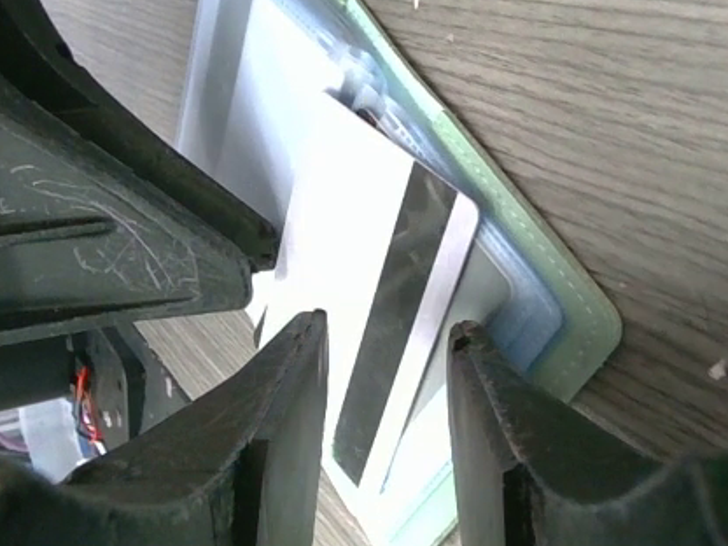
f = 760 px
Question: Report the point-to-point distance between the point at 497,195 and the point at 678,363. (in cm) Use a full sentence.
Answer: Going straight from the point at 497,195 to the point at 678,363 covers 4.5 cm.

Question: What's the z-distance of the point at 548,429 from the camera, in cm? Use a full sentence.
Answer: The point at 548,429 lies at roughly 8.9 cm from the camera.

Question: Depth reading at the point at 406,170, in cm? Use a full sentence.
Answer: Measured from the camera, the point at 406,170 is 15.6 cm away.

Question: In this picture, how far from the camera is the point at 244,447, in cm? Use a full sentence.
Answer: From the lens, the point at 244,447 is about 8.5 cm away.

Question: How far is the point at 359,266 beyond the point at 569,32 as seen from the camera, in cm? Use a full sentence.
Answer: The distance from the camera to the point at 359,266 exceeds that to the point at 569,32 by 5.1 cm.

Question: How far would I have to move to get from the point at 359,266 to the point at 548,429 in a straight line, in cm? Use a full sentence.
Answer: Going straight from the point at 359,266 to the point at 548,429 covers 9.1 cm.

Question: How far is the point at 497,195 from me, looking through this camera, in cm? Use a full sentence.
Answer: From the lens, the point at 497,195 is about 14.2 cm away.

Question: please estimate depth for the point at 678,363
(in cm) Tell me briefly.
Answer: The point at 678,363 is at a depth of 11.6 cm.

